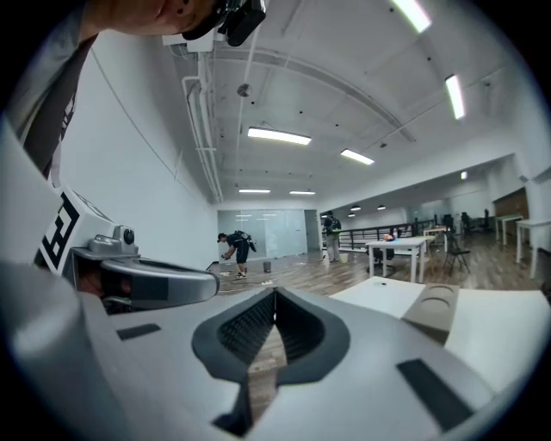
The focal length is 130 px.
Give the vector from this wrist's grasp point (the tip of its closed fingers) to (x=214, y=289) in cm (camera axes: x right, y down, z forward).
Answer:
(-5.7, 1.5, 1.2)

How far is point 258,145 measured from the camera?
3.399 meters

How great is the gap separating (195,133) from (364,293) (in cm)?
268.2

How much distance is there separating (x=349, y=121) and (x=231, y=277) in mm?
4990

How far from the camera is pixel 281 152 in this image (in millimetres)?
3806

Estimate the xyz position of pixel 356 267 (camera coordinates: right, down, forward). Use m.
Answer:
(2.099, 1.145, 3.020)

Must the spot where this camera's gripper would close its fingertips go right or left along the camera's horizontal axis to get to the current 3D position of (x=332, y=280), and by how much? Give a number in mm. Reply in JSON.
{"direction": "right", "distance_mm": 1186}

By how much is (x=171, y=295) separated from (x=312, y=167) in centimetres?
540.3

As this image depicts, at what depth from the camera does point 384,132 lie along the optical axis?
2.524 m

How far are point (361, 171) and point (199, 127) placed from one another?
5197mm

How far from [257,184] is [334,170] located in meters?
3.370

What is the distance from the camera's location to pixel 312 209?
6240 mm

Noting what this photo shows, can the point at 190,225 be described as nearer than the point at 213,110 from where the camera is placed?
No

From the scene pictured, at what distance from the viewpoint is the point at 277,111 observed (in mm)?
2271

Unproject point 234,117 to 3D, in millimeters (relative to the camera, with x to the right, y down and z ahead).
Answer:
(-934, -2344, 2320)

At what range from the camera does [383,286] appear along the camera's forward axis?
1.478 ft

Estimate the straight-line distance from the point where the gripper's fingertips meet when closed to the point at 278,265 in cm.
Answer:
438.5

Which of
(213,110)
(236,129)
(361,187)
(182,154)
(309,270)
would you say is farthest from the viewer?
(361,187)

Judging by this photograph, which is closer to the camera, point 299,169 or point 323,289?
point 323,289

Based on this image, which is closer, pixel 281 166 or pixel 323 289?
pixel 323 289

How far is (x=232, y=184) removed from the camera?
17.979 ft

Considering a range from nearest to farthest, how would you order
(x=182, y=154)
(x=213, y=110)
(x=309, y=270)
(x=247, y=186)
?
1. (x=213, y=110)
2. (x=182, y=154)
3. (x=309, y=270)
4. (x=247, y=186)

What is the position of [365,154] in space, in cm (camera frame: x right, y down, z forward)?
(304.3, -239.0, 366.3)

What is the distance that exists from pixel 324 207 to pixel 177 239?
576.2 centimetres

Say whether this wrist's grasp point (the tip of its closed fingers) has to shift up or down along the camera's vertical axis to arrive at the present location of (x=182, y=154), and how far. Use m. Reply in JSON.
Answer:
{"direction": "up", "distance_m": 1.410}

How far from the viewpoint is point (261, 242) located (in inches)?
225.92

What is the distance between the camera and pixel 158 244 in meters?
1.368
